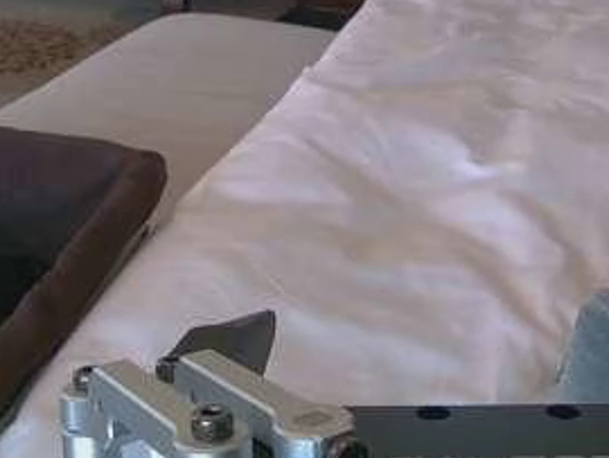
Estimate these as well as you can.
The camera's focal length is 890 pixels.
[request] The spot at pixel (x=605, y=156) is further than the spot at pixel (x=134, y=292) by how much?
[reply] 24.7 cm
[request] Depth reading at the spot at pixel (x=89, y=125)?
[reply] 124.3 cm
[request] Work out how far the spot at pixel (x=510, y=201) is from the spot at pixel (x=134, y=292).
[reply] 32.2 cm
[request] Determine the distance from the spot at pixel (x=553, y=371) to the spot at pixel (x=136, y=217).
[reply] 28.3 cm
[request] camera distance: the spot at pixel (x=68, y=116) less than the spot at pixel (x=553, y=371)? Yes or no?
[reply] No
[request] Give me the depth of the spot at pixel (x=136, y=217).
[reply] 60.4 cm
